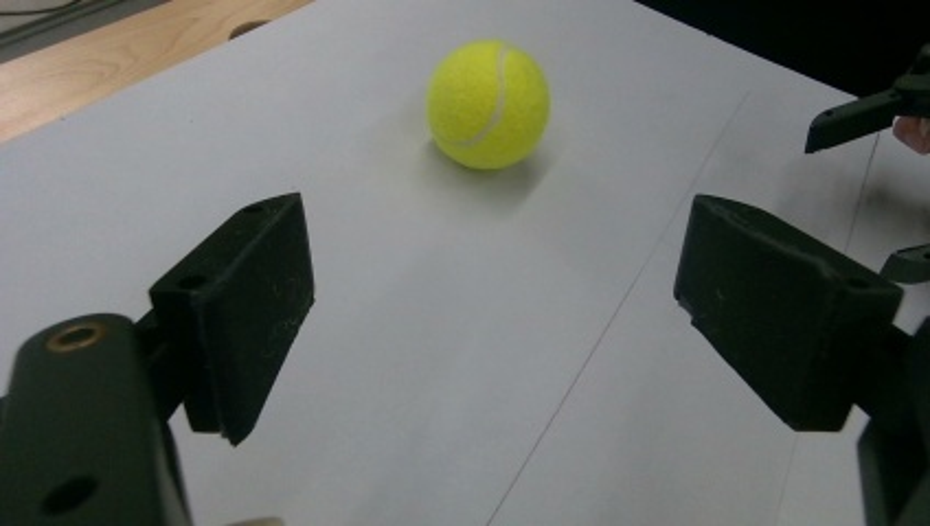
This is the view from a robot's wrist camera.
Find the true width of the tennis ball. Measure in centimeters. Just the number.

6.3

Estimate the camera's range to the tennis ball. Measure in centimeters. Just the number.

23.0

